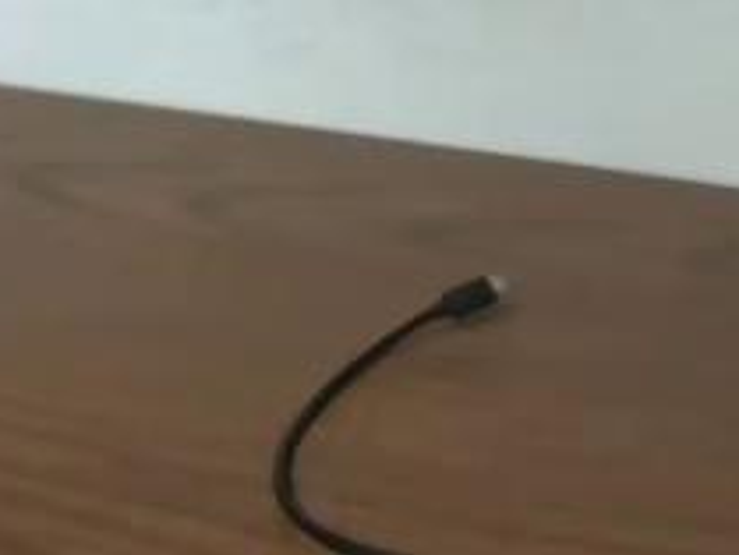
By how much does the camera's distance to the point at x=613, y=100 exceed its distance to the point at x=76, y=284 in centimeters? by 8.6 cm
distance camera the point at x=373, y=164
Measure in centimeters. About 60.8 cm from the camera.
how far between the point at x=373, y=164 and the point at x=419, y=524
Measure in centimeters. The distance is about 28.0 cm.
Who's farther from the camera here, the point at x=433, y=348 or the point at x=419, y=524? The point at x=433, y=348 lies farther out.
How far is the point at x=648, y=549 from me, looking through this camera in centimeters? Roughly 34.9 cm.
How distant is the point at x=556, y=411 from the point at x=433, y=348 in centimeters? That's roughly 6.2 cm.
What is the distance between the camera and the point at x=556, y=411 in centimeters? About 41.4 cm from the camera.
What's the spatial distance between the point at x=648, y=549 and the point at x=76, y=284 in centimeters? About 26.5 cm.
